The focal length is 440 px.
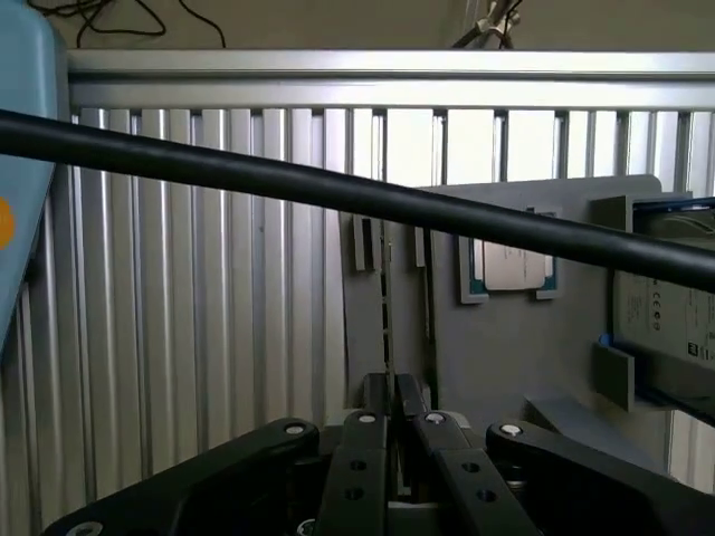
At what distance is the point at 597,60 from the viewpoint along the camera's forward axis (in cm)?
27.8

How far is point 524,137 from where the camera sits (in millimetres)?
287

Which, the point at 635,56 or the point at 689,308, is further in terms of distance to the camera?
the point at 635,56

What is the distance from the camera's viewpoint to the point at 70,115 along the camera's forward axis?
0.951ft

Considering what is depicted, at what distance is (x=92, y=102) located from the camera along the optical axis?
28.9cm

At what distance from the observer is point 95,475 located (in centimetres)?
30.4

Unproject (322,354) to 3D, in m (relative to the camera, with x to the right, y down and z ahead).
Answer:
(-0.023, 0.055, 0.298)

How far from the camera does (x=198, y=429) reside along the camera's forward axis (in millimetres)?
301

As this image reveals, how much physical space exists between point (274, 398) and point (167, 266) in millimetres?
115

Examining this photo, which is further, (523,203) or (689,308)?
(523,203)

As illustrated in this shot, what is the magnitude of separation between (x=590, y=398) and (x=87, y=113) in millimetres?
383

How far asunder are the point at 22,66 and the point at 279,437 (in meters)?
0.27

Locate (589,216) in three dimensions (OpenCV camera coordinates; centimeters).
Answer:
(15.0, -3.7, 28.2)

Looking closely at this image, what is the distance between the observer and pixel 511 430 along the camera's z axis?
0.348 ft

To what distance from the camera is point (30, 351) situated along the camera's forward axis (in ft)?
0.98

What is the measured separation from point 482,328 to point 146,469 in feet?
0.82

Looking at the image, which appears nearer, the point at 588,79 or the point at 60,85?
the point at 60,85

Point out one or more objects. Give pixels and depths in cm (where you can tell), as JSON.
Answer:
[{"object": "processor chip", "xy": [507, 269], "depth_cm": 27.0}, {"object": "black cable", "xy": [336, 189]}, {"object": "grey fixture plate", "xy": [536, 346], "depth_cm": 28.7}, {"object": "ram", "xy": [388, 323]}]
